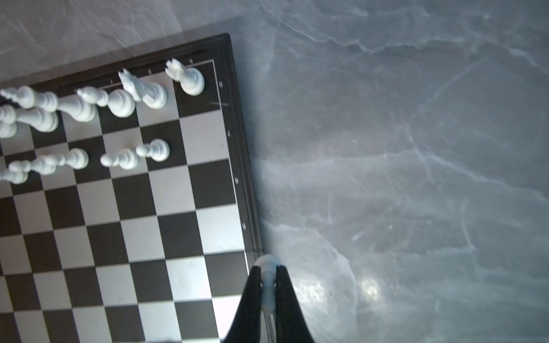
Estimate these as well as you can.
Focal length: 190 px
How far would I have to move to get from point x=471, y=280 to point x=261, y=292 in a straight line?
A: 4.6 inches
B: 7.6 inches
B
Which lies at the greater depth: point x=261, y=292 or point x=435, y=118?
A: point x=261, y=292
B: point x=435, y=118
B
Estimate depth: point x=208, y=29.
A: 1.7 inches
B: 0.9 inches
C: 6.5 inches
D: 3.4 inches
C
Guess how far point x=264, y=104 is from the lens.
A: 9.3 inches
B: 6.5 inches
B
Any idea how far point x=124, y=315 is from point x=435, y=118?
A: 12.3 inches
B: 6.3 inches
A
